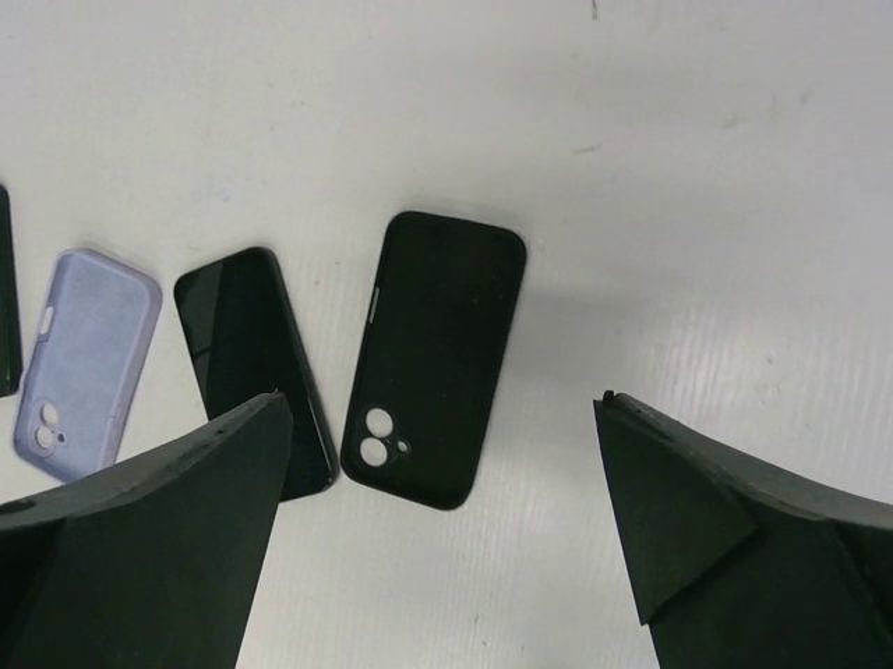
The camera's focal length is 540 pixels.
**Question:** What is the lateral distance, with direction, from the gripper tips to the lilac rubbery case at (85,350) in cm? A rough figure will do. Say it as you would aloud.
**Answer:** left: twenty-four centimetres

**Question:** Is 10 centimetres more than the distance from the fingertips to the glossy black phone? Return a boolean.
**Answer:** false

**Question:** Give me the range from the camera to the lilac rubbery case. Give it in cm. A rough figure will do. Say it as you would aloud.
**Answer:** thirty-five centimetres

